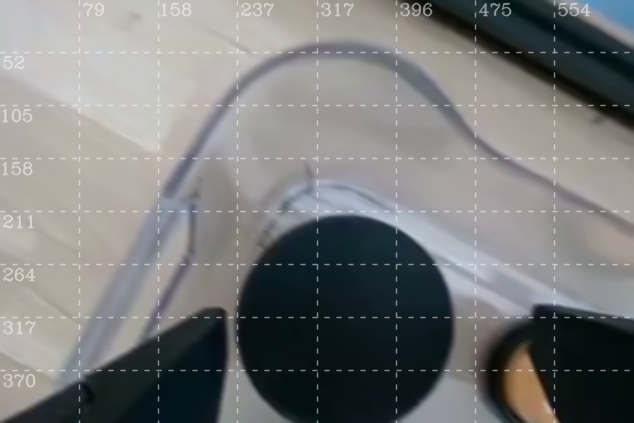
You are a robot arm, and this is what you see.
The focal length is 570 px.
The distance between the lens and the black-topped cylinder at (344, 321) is 116 millimetres.
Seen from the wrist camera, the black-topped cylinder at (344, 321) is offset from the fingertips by 8 millimetres left.
